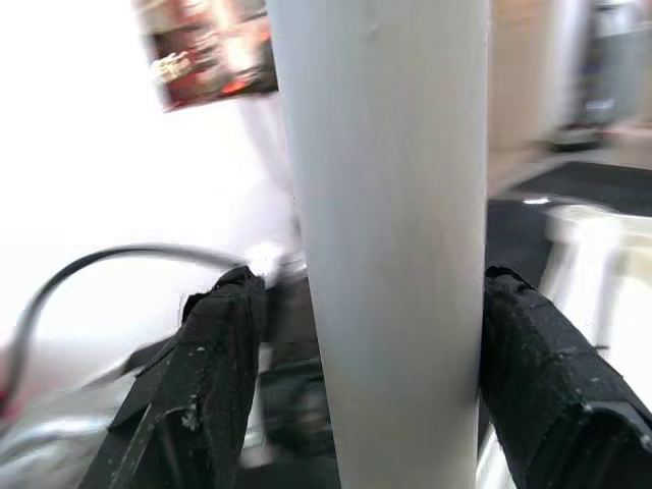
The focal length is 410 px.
- At what distance from the camera does the spot at pixel (x=445, y=243) appear? Report lengths in inches. Leave out the unit.
= 2.6
- Distance from the spot at pixel (x=611, y=275) to the spot at pixel (x=445, y=243)? Report lengths in inches. Leave out the unit.
= 16.5
- Now find how far the spot at pixel (x=531, y=419) is from the spot at pixel (x=439, y=146). Report lengths in inches. Leave out the unit.
= 1.8
- Can you tell how far the spot at pixel (x=439, y=146) is from the camera? Report lengths in inches. Leave out the unit.
= 2.4
- depth of the spot at pixel (x=611, y=275)
Report lengths in inches. Leave out the unit.
= 15.7
- Guess how far the spot at pixel (x=531, y=419) is from the lens. Report lengths in inches. Leave out the unit.
= 2.6
